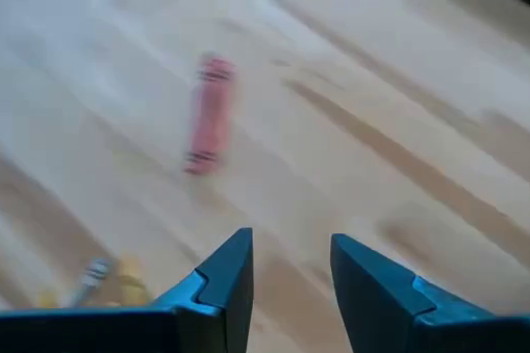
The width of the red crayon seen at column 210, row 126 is 0.025 meters.
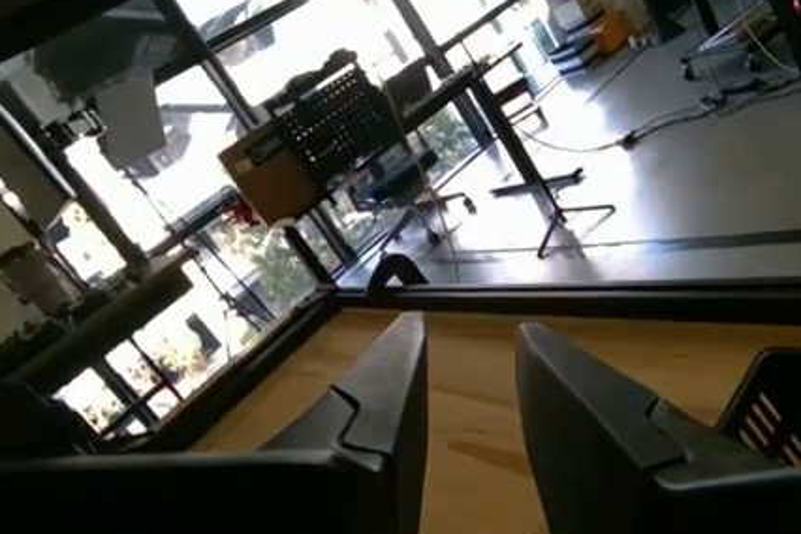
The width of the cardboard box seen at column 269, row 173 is 0.272 meters.
